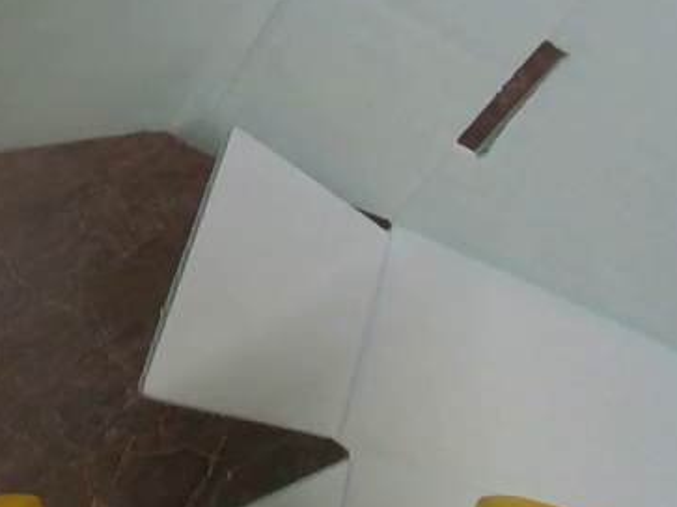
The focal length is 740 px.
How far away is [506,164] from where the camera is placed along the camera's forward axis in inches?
4.95

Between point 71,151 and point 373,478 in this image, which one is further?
point 71,151

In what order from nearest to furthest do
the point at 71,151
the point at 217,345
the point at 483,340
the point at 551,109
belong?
the point at 217,345, the point at 551,109, the point at 483,340, the point at 71,151

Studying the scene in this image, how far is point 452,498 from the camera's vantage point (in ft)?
0.441

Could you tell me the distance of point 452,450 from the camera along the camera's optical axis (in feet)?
0.443

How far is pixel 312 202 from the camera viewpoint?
111 millimetres

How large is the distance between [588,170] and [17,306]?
0.118 metres

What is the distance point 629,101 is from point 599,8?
0.061ft

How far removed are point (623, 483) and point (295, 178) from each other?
4.14 inches

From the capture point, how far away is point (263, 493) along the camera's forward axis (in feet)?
0.543

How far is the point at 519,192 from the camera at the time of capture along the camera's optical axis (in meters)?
0.131

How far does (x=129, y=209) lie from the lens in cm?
17.5

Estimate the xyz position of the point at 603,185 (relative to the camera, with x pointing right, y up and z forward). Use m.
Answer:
(0.045, 0.012, 0.133)

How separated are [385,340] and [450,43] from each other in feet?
0.163

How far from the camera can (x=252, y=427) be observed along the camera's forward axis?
170mm

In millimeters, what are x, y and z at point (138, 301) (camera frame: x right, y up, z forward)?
(-47, -11, 168)

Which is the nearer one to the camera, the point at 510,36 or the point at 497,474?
the point at 510,36

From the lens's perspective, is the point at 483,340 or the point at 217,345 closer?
the point at 217,345

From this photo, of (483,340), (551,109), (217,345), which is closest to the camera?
(217,345)

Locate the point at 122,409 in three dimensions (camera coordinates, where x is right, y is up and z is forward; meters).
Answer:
(-0.048, -0.034, 0.157)

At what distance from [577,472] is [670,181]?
6.1 cm

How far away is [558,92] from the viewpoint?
11.7 centimetres

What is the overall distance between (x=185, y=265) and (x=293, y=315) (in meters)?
0.024
